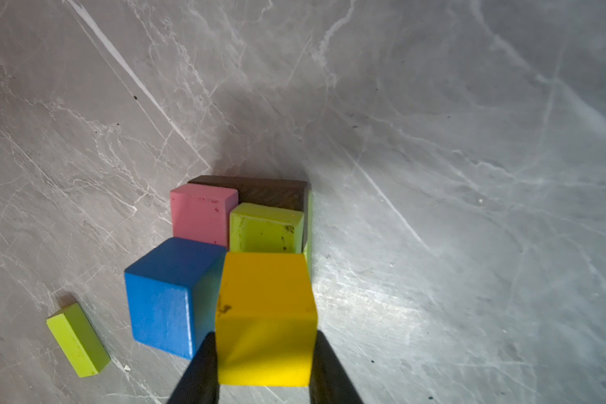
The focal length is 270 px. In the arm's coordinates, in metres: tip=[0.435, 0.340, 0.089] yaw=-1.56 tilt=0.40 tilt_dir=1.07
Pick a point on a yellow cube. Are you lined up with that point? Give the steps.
Yellow cube: at (266, 322)
Spot straight below the gripper: (261, 344)
Error right in the image ≈ 0.005 m
Error up in the image ≈ 0.018 m
Image right, in the arm's axes = (cos(yaw), sin(yaw)) = (cos(-1.56), sin(-1.56)) = (0.011, -1.000)
Image up, in the arm's axes = (-sin(yaw), cos(yaw)) = (1.000, 0.011)
Move = error right × image right + error up × image up = 0.005 × (0.011, -1.000) + 0.018 × (1.000, 0.011) = (0.018, -0.005) m
Target = tip + move = (0.435, 0.340) + (0.018, -0.005) = (0.453, 0.335) m
Distance to move = √(0.018² + (-0.005)²) = 0.019 m
Lined up (within 0.02 m)? 0.019 < 0.02, so yes
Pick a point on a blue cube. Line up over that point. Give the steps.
Blue cube: at (175, 277)
Spot straight below the gripper: (261, 344)
Error right in the image ≈ -0.033 m
Error up in the image ≈ 0.018 m
Image right, in the arm's axes = (cos(yaw), sin(yaw)) = (cos(-1.56), sin(-1.56)) = (0.011, -1.000)
Image up, in the arm's axes = (-sin(yaw), cos(yaw)) = (1.000, 0.011)
Move = error right × image right + error up × image up = -0.033 × (0.011, -1.000) + 0.018 × (1.000, 0.011) = (0.018, 0.033) m
Target = tip + move = (0.435, 0.340) + (0.018, 0.033) = (0.453, 0.373) m
Distance to move = √(0.018² + 0.033²) = 0.038 m
Lined up before moving (within 0.02 m)? 0.038 ≥ 0.02, so no
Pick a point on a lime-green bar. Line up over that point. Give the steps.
Lime-green bar: at (68, 324)
Spot straight below the gripper: (261, 344)
Error right in the image ≈ -0.198 m
Error up in the image ≈ -0.094 m (measured in the arm's xy plane; from this camera angle, the point appears above the landing spot)
Image right, in the arm's axes = (cos(yaw), sin(yaw)) = (cos(-1.56), sin(-1.56)) = (0.011, -1.000)
Image up, in the arm's axes = (-sin(yaw), cos(yaw)) = (1.000, 0.011)
Move = error right × image right + error up × image up = -0.198 × (0.011, -1.000) + (-0.094) × (1.000, 0.011) = (-0.096, 0.197) m
Target = tip + move = (0.435, 0.340) + (-0.096, 0.197) = (0.339, 0.537) m
Distance to move = √((-0.096)² + 0.197²) = 0.219 m
Lined up before moving (within 0.02 m)? 0.219 ≥ 0.02, so no
